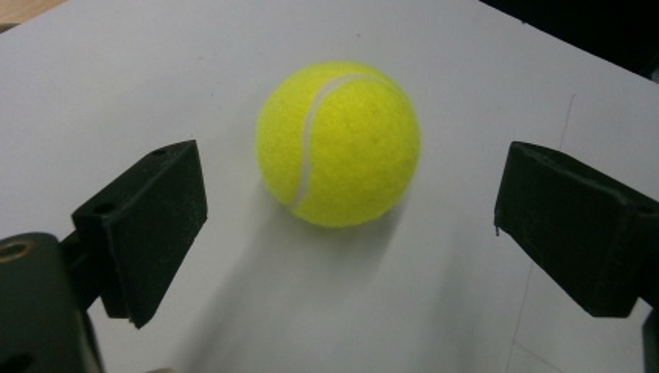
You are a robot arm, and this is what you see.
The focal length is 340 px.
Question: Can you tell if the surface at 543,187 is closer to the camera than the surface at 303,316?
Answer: Yes.

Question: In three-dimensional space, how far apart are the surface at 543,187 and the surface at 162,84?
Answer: 18.5 centimetres.

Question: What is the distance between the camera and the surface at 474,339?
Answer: 14.5 centimetres.

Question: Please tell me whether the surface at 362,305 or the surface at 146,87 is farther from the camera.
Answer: The surface at 146,87.

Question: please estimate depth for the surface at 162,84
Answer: 18.3 centimetres.

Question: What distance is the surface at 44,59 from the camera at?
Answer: 17.8 centimetres.

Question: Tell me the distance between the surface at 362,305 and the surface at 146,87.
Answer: 15.8 centimetres.

